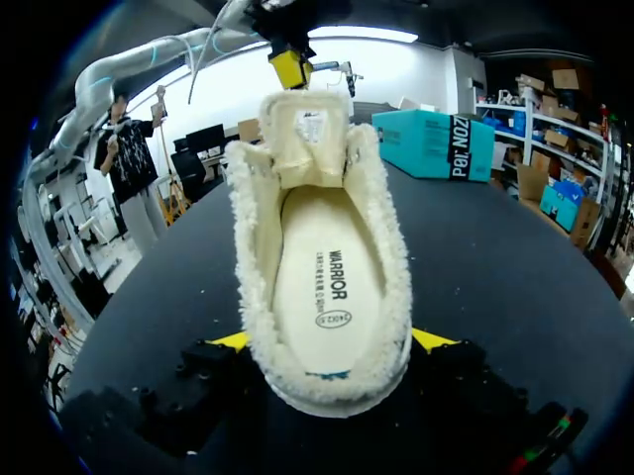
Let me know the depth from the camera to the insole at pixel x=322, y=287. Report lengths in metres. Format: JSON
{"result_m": 0.109}
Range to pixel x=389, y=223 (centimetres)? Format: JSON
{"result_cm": 8.8}
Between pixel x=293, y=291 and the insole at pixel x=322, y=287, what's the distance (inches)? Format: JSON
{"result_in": 0.6}
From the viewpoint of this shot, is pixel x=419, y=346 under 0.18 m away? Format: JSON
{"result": true}
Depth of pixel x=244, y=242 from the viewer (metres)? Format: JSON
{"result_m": 0.087}
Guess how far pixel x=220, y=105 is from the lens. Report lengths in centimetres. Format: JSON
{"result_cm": 228.0}
